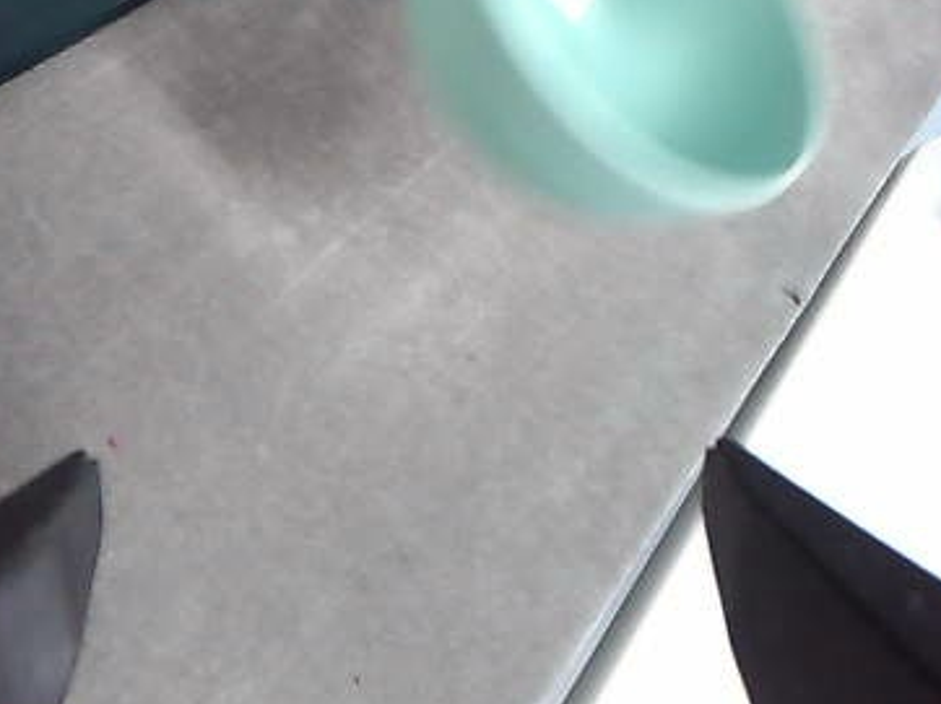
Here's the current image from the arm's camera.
Operator: Identify whether the bowl at <609, 32> is left or right of the gripper in the image.
1) left
2) right
Robot: 2
Operator: Compute the distance along the gripper's forward axis from the finger tips to the bowl at <609, 32>.
1) 9.8 inches
2) 1.2 inches
3) 4.8 inches
4) 2.4 inches
Robot: 1
